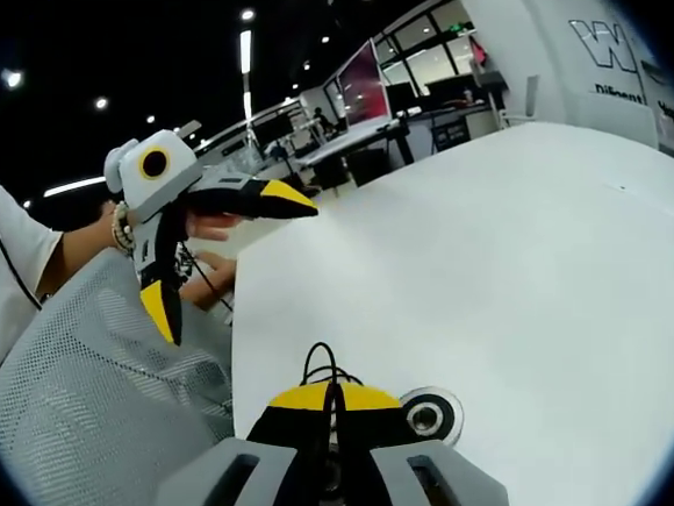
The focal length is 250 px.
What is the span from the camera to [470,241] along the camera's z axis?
23.0 centimetres

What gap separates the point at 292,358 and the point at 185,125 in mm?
4307

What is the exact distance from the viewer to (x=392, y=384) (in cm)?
14.4

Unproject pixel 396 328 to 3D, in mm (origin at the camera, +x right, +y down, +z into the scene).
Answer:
(47, 59, 183)

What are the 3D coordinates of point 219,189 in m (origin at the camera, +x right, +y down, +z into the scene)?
(-0.100, -0.055, 0.188)

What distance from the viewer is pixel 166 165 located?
16.2 cm

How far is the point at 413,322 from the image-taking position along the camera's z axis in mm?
181

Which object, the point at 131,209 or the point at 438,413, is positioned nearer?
the point at 438,413

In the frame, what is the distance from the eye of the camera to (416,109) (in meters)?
1.916

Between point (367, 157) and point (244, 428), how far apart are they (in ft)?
6.404

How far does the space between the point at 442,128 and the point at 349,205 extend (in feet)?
4.857

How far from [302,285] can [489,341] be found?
0.213 metres

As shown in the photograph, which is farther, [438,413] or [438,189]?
[438,189]

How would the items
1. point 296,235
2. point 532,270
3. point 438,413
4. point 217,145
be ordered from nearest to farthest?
point 438,413
point 532,270
point 296,235
point 217,145

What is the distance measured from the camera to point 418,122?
1448mm

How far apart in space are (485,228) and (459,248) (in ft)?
0.148

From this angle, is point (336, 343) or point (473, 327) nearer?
point (473, 327)

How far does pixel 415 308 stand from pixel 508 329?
7.9 cm

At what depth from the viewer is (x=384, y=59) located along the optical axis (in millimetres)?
2783

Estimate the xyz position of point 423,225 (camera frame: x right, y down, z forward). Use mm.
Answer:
(108, -35, 293)

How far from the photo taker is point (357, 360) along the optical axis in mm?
173

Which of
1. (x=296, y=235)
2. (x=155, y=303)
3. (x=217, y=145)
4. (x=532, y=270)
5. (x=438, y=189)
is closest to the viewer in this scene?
(x=155, y=303)

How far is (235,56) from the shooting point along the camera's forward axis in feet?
7.137
